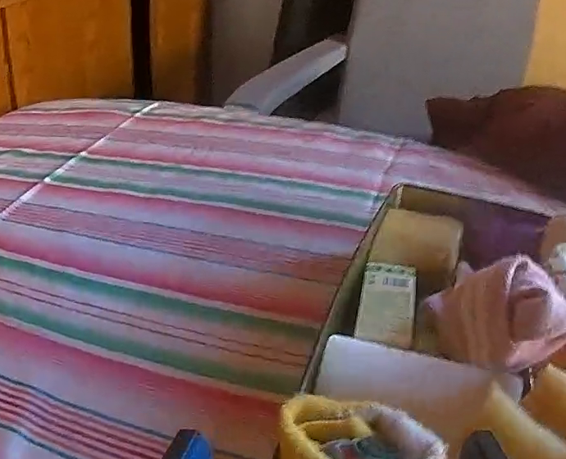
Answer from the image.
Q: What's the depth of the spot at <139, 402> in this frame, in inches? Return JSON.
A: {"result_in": 9.8}
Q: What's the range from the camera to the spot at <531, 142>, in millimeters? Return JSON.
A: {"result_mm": 478}
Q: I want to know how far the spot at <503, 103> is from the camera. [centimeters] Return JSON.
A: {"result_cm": 59.3}
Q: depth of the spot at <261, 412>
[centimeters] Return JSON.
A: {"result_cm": 24.6}
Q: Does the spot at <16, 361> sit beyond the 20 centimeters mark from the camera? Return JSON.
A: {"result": true}
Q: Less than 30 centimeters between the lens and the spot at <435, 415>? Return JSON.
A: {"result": true}
